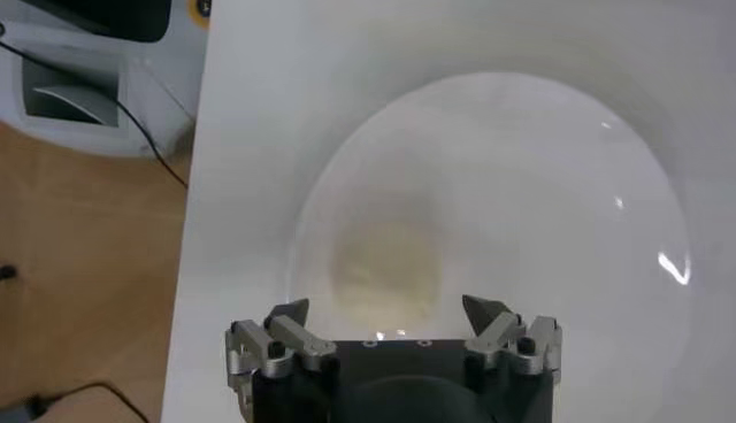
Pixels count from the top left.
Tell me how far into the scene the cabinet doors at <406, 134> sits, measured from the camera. I don't see any cabinet doors in this image.
